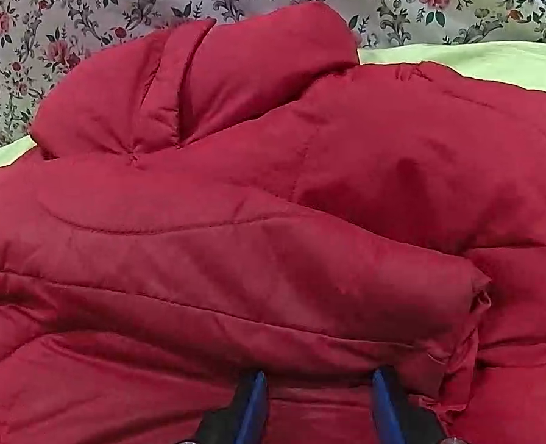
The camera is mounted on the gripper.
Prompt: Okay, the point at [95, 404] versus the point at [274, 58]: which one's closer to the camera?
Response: The point at [95, 404].

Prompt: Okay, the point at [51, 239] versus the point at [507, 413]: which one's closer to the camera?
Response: The point at [507, 413].

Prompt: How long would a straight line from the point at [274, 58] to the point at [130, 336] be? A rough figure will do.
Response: 18 cm.

